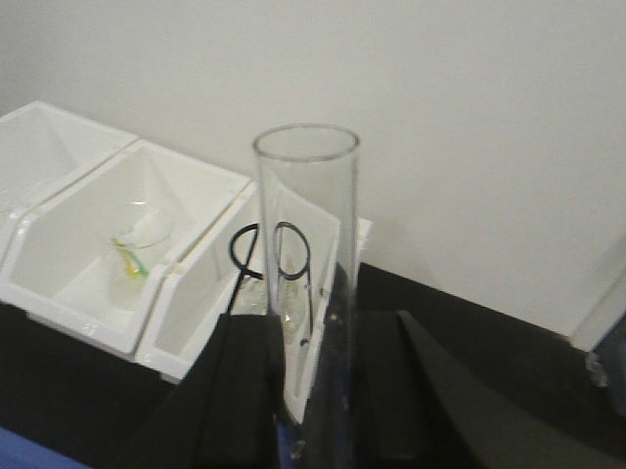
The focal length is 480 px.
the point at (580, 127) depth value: 19.5 inches.
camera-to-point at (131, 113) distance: 25.7 inches.
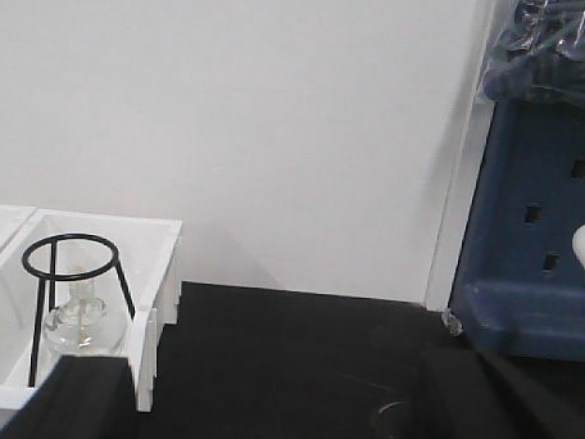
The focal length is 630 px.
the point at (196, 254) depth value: 30.0 inches.
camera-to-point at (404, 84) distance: 26.4 inches.
